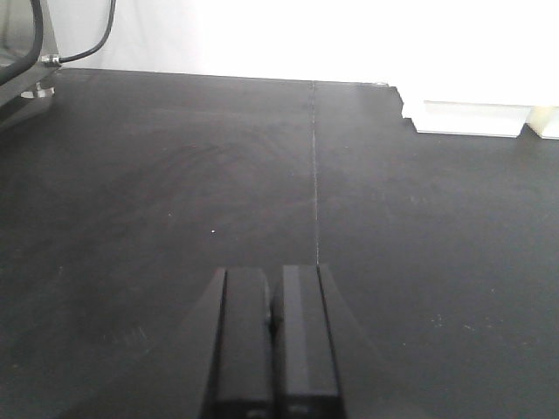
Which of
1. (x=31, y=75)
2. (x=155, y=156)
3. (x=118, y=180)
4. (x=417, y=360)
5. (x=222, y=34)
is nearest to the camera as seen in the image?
(x=417, y=360)

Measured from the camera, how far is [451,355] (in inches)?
11.14

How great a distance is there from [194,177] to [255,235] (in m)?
0.12

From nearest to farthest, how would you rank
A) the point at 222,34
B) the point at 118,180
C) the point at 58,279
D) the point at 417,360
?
the point at 417,360 < the point at 58,279 < the point at 118,180 < the point at 222,34

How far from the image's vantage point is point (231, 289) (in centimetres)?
10.4

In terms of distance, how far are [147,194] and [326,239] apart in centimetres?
18.6

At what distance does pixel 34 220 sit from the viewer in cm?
39.2

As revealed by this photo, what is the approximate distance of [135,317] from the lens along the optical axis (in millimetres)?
303

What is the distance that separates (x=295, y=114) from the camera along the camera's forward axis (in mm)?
620

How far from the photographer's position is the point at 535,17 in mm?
681

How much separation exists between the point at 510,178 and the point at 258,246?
0.31 meters

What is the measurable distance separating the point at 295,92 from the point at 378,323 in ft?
1.54

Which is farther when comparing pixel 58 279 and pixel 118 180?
pixel 118 180

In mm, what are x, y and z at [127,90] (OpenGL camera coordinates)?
(-223, 158, -680)

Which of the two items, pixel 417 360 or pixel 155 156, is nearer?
pixel 417 360

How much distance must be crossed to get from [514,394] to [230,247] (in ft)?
0.73

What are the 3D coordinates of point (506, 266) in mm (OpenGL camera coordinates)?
(197, -63, -361)

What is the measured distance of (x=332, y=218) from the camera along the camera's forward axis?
40.7cm

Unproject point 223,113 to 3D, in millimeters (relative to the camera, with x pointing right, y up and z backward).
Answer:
(-66, 111, -617)

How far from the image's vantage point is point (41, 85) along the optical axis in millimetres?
661

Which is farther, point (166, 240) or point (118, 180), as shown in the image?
point (118, 180)

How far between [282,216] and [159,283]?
0.13 meters

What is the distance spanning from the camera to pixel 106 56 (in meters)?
0.77
